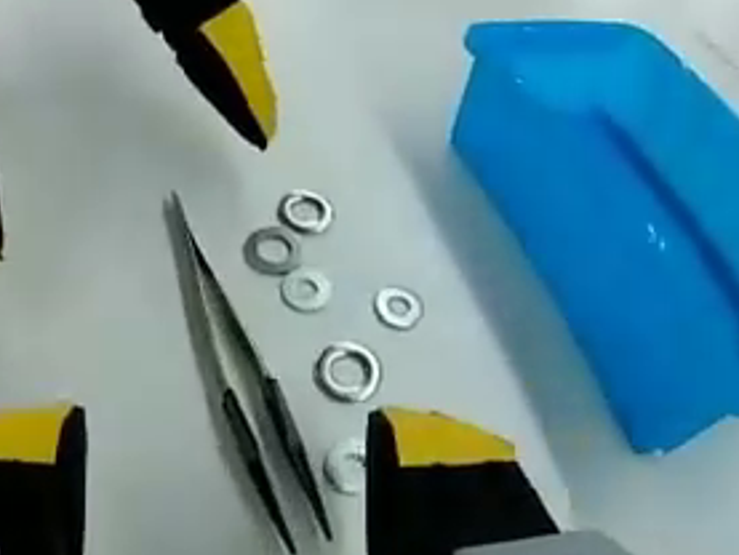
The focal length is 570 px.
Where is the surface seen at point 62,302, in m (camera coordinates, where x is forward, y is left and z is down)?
(0.153, 0.092, 0.011)

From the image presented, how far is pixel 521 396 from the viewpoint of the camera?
0.174m

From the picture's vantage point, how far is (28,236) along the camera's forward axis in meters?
0.163

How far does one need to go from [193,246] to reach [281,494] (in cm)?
8.4

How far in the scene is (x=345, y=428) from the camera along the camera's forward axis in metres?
0.155

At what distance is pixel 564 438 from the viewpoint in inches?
6.61

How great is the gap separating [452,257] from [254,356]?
80 millimetres

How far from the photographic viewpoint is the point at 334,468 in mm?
148

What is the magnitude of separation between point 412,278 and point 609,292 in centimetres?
6.7

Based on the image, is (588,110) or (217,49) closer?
(217,49)

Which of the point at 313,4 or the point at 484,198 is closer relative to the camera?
the point at 484,198

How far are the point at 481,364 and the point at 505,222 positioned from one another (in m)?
0.063

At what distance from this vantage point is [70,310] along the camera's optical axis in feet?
0.502

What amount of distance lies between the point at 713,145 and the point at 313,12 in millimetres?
221

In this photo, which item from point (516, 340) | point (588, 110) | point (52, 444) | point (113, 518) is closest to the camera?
point (52, 444)

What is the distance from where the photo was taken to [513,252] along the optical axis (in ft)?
0.681

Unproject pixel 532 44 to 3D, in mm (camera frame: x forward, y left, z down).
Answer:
(215, -72, -92)

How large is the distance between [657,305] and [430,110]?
0.140m

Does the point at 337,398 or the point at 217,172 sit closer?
the point at 337,398

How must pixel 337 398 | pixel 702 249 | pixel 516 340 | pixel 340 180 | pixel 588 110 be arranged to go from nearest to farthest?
pixel 337 398 < pixel 516 340 < pixel 340 180 < pixel 702 249 < pixel 588 110

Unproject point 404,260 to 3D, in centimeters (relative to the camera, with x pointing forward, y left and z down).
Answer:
(19.5, -1.2, -0.6)

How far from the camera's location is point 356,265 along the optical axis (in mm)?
189

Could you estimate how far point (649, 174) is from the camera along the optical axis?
25.3 centimetres
